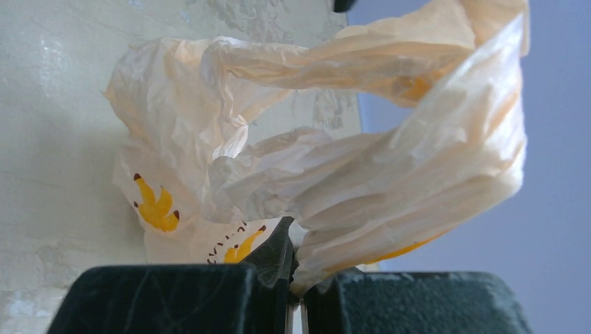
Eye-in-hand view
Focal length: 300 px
Looking at this photo, would you say the spot at pixel column 479, row 229 is nearer to the camera than the spot at pixel column 123, row 216? Return JSON.
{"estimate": false}
distance from camera to the spot at pixel column 92, row 136 in millimeters? Return JSON.
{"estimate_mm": 339}
Which is nearer to the camera, would you say: the spot at pixel column 39, row 23 or the spot at pixel column 447, row 114? Return JSON.
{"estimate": "spot at pixel column 447, row 114"}
Length of the straight line joining the spot at pixel column 530, row 85 and the spot at pixel column 447, row 114 in millimeters? Return JSON.
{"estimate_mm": 632}
Does the spot at pixel column 42, row 303 lie farther from the camera than the spot at pixel column 530, row 85? Return JSON.
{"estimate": false}
Measure the straight-line distance from the spot at pixel column 479, row 229 to the spot at pixel column 39, row 23. Use millimeters. Return JSON.
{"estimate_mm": 745}
What's the as-the-crow-flies distance from the spot at pixel column 123, row 216 to the spot at pixel column 42, row 303 in millimeters? Return JSON.
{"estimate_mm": 104}
